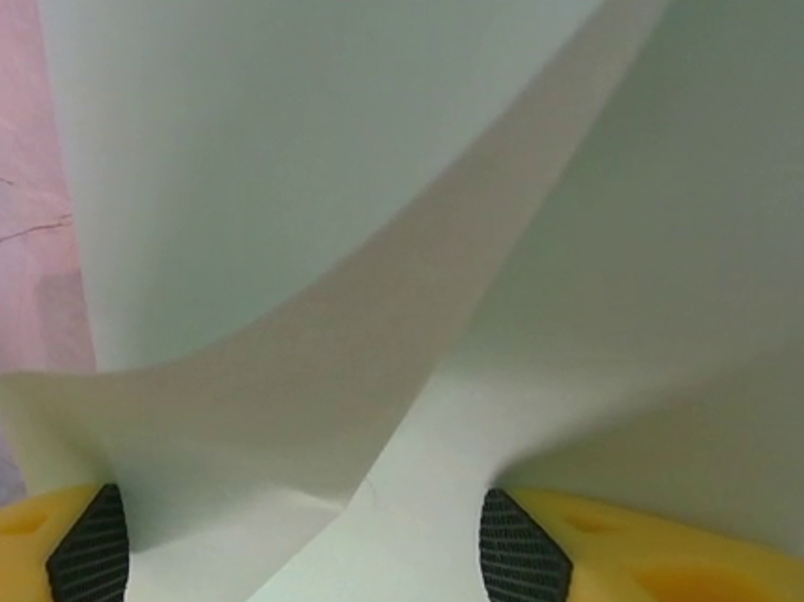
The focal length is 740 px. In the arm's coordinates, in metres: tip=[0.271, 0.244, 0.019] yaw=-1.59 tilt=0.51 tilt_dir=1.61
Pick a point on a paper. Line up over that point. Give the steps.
Paper: at (324, 36)
Where the gripper would land: (347, 462)
Offset right in the picture ≈ -0.003 m
Offset up in the picture ≈ 0.058 m
Picture right, in the arm's axes = (cos(yaw), sin(yaw)) = (cos(-1.59), sin(-1.59)) = (-0.019, -1.000)
Picture up, in the arm's axes = (-sin(yaw), cos(yaw)) = (1.000, -0.019)
Move = offset right · picture right + offset up · picture up = -0.003 · (-0.019, -1.000) + 0.058 · (1.000, -0.019) = (0.058, 0.002) m
New position = tip + move = (0.271, 0.244) + (0.058, 0.002) = (0.329, 0.246) m
Distance to move = √(0.058² + 0.002²) = 0.058 m
Lined up before the move (within 0.02 m)? 0.058 ≥ 0.02, so no
